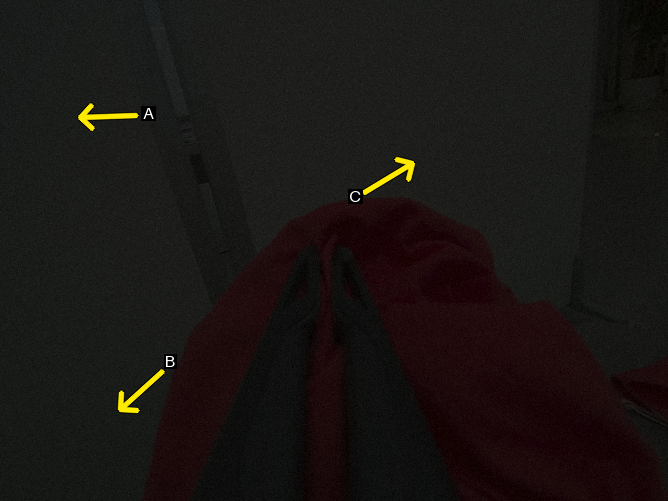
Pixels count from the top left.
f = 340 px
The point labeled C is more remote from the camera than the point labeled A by 27.1 centimeters.
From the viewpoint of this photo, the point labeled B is 45.0 centimeters away.
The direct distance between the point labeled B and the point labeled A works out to 38.7 centimeters.
